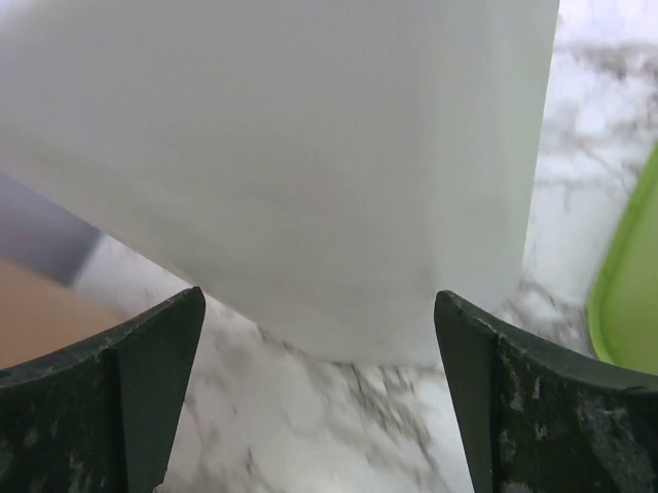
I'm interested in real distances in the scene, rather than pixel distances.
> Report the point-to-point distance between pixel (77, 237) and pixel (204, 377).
They're about 230 mm apart.
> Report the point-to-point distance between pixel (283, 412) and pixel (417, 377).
They're about 106 mm apart.
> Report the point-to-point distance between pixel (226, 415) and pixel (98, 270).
They're about 204 mm apart.
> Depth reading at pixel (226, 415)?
It's about 319 mm away.
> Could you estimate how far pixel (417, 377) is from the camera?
The depth is 288 mm.
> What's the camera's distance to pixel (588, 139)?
Roughly 305 mm from the viewpoint.
